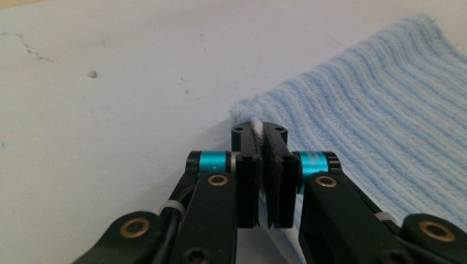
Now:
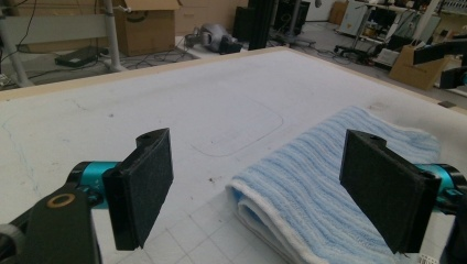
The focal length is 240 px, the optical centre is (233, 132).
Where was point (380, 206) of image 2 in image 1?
on the gripper
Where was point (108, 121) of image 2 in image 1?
[88, 89]
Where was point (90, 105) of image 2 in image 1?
[54, 47]
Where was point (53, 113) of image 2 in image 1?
out of view
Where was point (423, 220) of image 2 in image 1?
on the gripper
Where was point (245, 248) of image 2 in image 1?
out of view
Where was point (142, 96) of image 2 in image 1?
[150, 28]
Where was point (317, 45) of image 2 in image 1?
out of view
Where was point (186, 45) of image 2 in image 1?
out of view
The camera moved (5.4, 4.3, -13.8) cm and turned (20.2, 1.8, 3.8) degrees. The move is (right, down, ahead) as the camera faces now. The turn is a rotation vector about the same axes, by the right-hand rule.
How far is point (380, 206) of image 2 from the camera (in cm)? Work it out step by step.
In image 1: it moves with the camera, so can't triangulate
Depth ≈ 8.0 cm
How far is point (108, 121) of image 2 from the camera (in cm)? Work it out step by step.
In image 1: (88, 89)
Lens distortion: small
Without the rotation = (88, 89) rotated by (-20.2, -1.8, -3.8) degrees = (77, 185)
Parallax in y = 185 − 121 = 64 px
Pixels from centre = 185 − 132 = 53 px
Depth = (focal length × move down − pixels from centre × move ahead) / parallax = (240 × 4.3 − 53 × (-13.8)) / 64 = (1032 − (-731.4)) / 64 = 1763.4 / 64 = 27.6 cm
